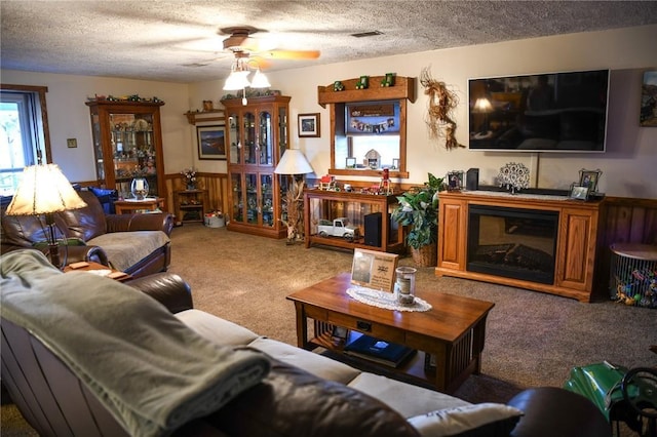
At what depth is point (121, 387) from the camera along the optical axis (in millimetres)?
983

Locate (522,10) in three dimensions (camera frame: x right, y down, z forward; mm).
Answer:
(1379, -1482, 3324)

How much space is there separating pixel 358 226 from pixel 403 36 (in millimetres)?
2504

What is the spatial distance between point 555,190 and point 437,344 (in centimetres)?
276

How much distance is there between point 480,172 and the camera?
4.83m

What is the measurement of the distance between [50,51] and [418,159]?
12.8 ft

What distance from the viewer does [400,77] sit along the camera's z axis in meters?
5.18

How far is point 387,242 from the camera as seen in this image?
5238 mm

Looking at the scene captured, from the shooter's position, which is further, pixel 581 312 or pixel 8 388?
pixel 581 312

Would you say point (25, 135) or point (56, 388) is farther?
point (25, 135)

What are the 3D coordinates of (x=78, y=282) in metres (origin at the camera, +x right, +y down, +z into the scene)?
(-0.71, 0.18, 1.32)

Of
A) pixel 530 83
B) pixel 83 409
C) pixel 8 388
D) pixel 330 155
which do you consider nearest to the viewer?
pixel 83 409

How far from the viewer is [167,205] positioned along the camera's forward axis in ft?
24.6

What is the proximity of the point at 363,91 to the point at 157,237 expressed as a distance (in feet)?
9.30

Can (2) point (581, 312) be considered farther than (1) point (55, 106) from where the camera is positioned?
No

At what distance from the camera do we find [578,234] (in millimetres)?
3863

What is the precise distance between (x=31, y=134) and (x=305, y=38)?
13.9 feet

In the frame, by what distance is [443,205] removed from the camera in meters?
4.54

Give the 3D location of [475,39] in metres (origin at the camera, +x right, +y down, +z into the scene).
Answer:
(1.38, -1.68, 4.36)

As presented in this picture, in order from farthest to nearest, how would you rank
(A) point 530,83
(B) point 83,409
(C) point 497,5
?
(A) point 530,83, (C) point 497,5, (B) point 83,409

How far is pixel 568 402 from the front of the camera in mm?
1479

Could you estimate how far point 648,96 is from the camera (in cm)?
388

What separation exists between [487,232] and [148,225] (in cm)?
335
